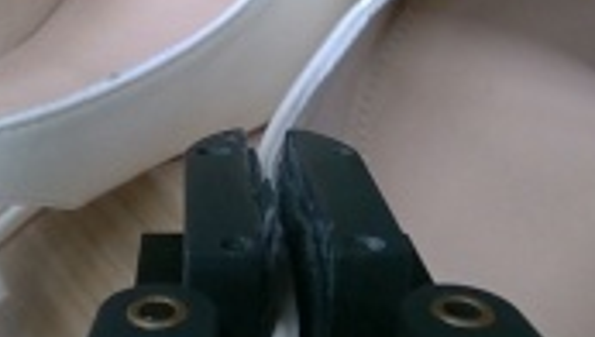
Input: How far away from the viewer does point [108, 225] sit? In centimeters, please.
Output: About 18.3 centimeters.
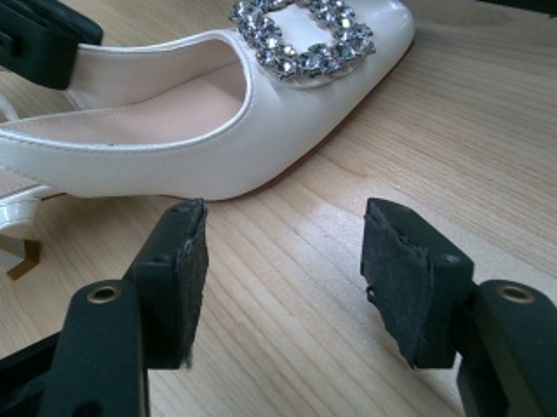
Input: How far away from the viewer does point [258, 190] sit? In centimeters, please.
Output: About 16.1 centimeters.
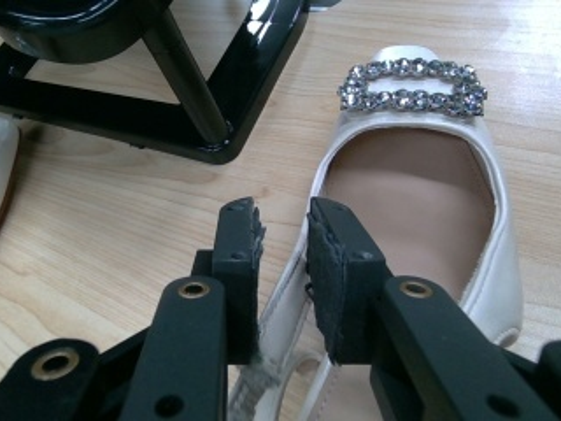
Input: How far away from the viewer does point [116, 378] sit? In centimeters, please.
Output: About 6.0 centimeters.
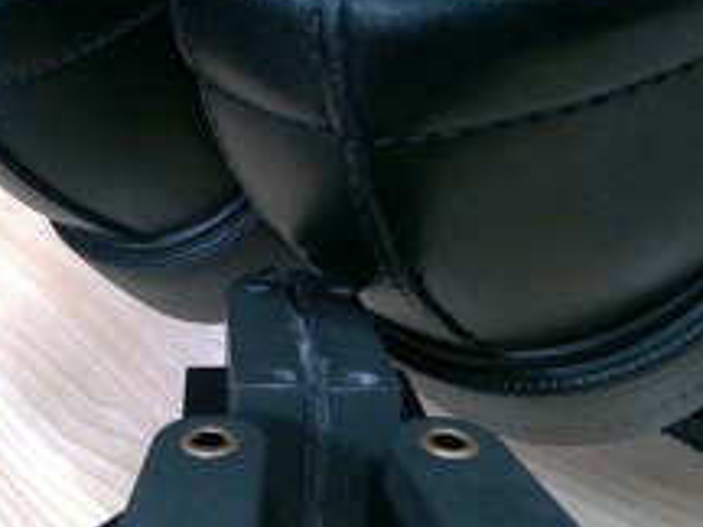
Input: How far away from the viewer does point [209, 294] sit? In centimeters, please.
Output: About 15.1 centimeters.
